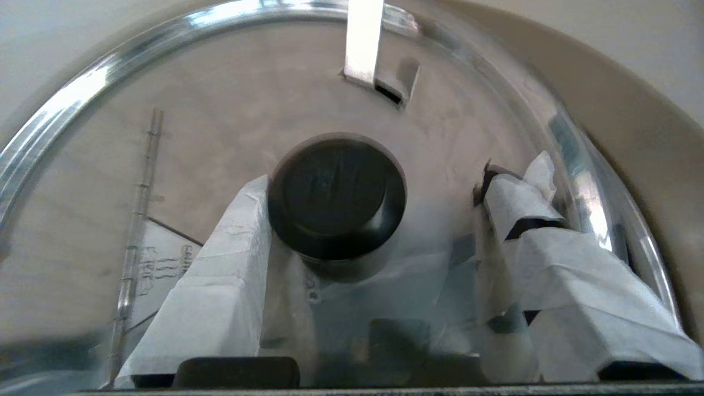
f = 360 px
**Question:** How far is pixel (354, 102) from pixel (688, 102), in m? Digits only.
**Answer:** 0.139

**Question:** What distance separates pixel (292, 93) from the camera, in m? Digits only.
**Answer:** 0.119

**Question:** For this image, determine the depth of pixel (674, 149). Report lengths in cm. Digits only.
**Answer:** 13.5

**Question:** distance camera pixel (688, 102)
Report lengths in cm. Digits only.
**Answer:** 14.3

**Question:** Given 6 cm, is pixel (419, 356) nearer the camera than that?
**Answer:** Nope

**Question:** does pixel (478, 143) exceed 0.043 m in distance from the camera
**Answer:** Yep

